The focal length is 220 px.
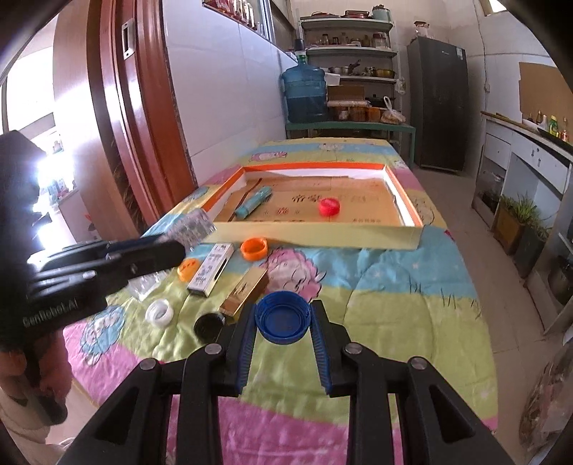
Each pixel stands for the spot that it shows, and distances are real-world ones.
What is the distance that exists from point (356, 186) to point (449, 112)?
221.3 cm

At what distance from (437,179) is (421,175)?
16.8 centimetres

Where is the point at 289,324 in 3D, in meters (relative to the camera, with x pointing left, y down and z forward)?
(-0.003, 0.041, 0.115)

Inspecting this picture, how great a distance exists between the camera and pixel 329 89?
1101mm

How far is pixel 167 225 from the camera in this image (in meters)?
0.350

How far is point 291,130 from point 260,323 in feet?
4.466

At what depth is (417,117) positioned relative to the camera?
1.630 metres

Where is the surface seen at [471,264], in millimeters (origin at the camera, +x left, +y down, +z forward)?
(-954, 74, 819)

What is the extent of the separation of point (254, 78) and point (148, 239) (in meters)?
0.930

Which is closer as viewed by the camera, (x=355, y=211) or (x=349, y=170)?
(x=355, y=211)

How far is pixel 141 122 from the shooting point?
315 millimetres

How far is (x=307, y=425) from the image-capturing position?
11.1cm

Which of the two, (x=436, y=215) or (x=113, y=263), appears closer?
(x=113, y=263)

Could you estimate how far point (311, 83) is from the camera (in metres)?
1.030

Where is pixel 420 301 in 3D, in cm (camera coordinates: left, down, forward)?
(-12.7, 4.8, 17.5)

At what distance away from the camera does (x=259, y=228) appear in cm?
25.5

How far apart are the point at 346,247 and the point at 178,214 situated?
1.019ft

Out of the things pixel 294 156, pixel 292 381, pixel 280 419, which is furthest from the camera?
pixel 294 156

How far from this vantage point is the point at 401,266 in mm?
214

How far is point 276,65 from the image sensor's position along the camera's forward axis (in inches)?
37.25

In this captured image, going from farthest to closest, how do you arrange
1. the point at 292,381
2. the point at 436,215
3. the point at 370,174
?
the point at 370,174 > the point at 436,215 > the point at 292,381

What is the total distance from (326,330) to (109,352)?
9.11 inches

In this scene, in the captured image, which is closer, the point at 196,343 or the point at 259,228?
the point at 196,343
